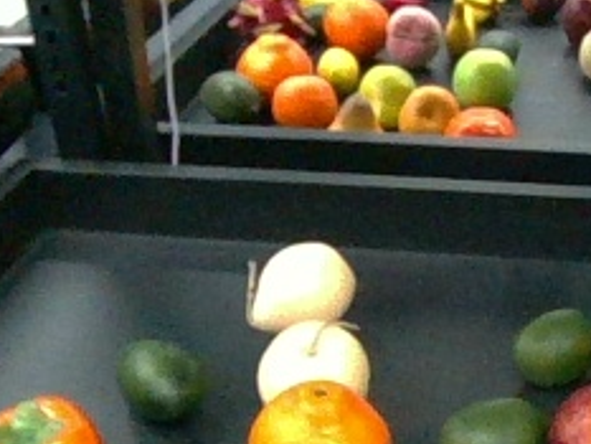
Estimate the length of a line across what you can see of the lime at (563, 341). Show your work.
Real size ≈ 7.2 cm
Edge pixels: (526, 379), (587, 318)
Size in the image = √((587 - 526)² + (379 - 318)²) = 86 px
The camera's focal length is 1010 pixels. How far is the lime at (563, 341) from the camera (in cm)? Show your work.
Distance = focal length · real size / size in the image = 1010 · 7.2 / 86 = 84.6 cm
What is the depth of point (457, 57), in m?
1.51
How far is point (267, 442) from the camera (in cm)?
66.9
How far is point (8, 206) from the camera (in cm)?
100.0
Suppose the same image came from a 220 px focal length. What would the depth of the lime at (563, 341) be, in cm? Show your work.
Distance = focal length · real size / size in the image = 220 · 7.2 / 86 = 18.4 cm
